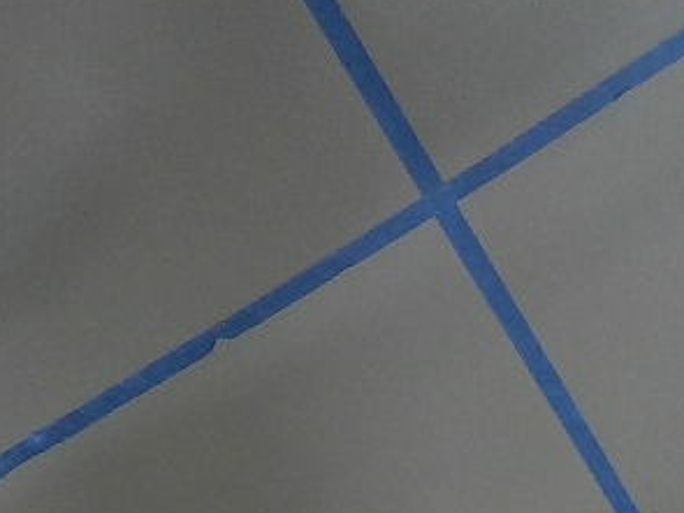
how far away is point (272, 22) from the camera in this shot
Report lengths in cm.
~38.1 centimeters
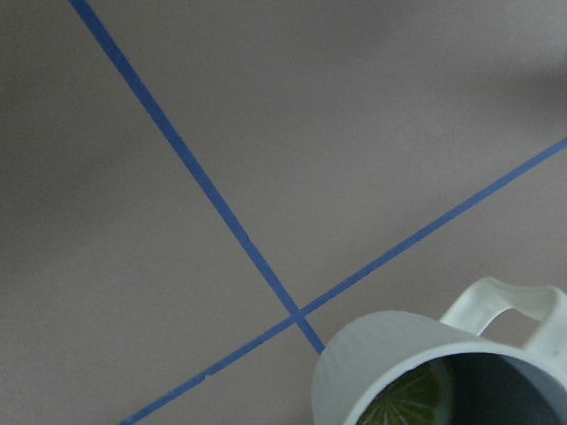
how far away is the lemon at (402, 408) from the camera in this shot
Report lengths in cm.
~21.9 centimeters
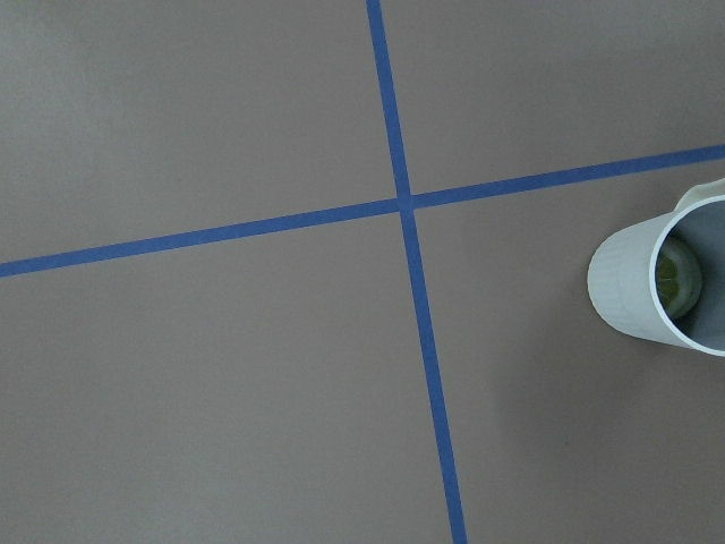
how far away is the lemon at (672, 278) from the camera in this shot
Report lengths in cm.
~34.5 centimeters
